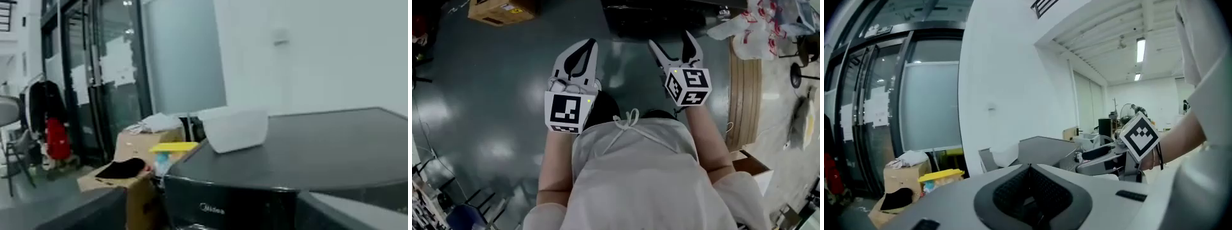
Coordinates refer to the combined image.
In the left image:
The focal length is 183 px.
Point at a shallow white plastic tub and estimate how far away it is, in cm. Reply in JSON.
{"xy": [237, 128], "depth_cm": 40.9}
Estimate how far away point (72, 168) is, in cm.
234.5
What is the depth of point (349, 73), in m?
0.913
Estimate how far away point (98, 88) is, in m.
2.109
